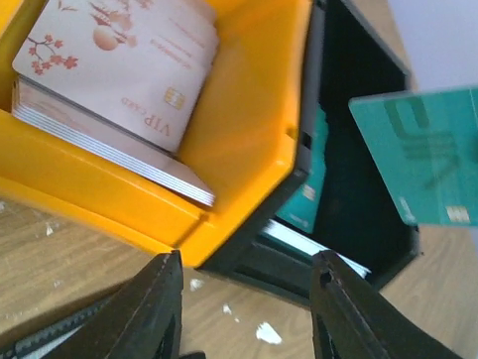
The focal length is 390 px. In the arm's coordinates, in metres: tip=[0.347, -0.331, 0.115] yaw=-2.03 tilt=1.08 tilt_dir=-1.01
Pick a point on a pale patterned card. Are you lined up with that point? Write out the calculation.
Pale patterned card: at (100, 51)
Where the gripper would land, going straight down: (74, 288)
Offset right in the image ~ -0.012 m, after correcting for the viewing angle (in raw pixels, the point is right of the landing spot)
Offset up in the image ~ 0.105 m
Image right, in the arm's axes = (cos(yaw), sin(yaw)) = (cos(-2.03), sin(-2.03)) = (-0.443, -0.896)
Image up, in the arm's axes = (-sin(yaw), cos(yaw)) = (0.896, -0.443)
Move = offset right * image right + offset up * image up = -0.012 * (-0.443, -0.896) + 0.105 * (0.896, -0.443) = (0.099, -0.036) m
Target = tip + move = (0.347, -0.331) + (0.099, -0.036) = (0.446, -0.367) m
Distance to move = sqrt(0.099**2 + (-0.036)**2) = 0.105 m
Lined up (within 0.02 m)? 0.105 >= 0.02, so no
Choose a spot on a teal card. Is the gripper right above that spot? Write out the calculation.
Teal card: at (430, 142)
Where the gripper would land, going straight down: (74, 288)
Offset right in the image ~ 0.081 m
Offset up in the image ~ 0.051 m
Image right, in the arm's axes = (cos(yaw), sin(yaw)) = (cos(-2.03), sin(-2.03)) = (-0.443, -0.896)
Image up, in the arm's axes = (-sin(yaw), cos(yaw)) = (0.896, -0.443)
Move = offset right * image right + offset up * image up = 0.081 * (-0.443, -0.896) + 0.051 * (0.896, -0.443) = (0.010, -0.095) m
Target = tip + move = (0.347, -0.331) + (0.010, -0.095) = (0.357, -0.426) m
Distance to move = sqrt(0.010**2 + (-0.095)**2) = 0.096 m
Lined up (within 0.02 m)? 0.096 >= 0.02, so no
